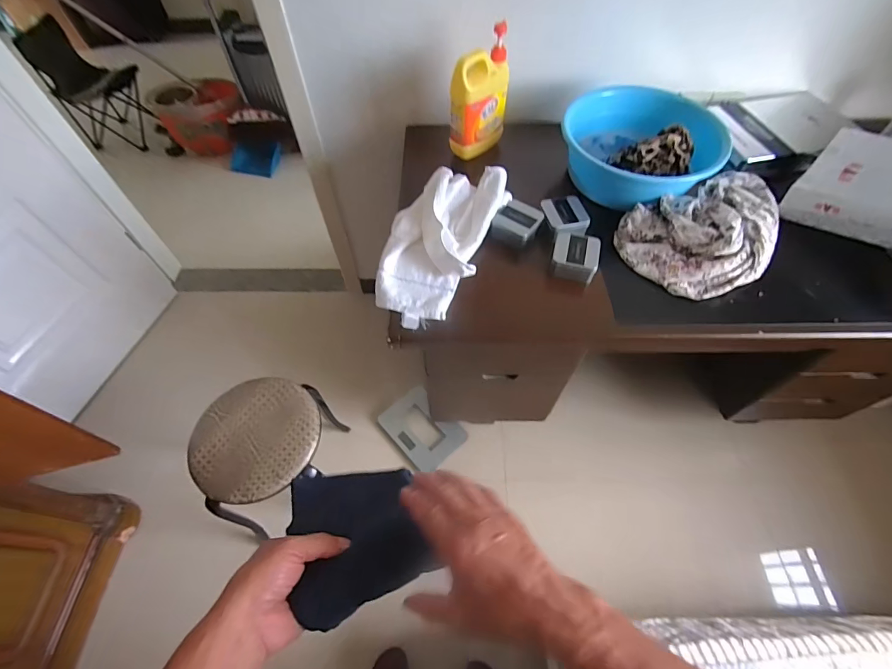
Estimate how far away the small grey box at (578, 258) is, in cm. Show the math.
Edge pixels: (580, 234), (571, 280)
Actual size ≈ 9.5 cm
Size in pixels = √((580 − 571)² + (280 − 234)²) = 47 px
Focal length ≈ 400 px
Depth = focal length × actual size / size in pixels = 400 × 9.5 / 47 = 80.9 cm
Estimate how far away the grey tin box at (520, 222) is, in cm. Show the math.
Edge pixels: (496, 213), (536, 232)
Actual size ≈ 9.4 cm
Size in pixels = √((536 − 496)² + (232 − 213)²) = 44 px
Depth = focal length × actual size / size in pixels = 400 × 9.4 / 44 = 85.5 cm
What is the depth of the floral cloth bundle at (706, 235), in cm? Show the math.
Edge pixels: (623, 261), (777, 203)
Actual size ≈ 33.7 cm
Size in pixels = √((777 − 623)² + (261 − 203)²) = 165 px
Depth = focal length × actual size / size in pixels = 400 × 33.7 / 165 = 81.7 cm
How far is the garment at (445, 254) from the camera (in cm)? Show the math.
Edge pixels: (487, 166), (408, 328)
Actual size ≈ 37.1 cm
Size in pixels = √((487 − 408)² + (328 − 166)²) = 180 px
Depth = focal length × actual size / size in pixels = 400 × 37.1 / 180 = 82.4 cm
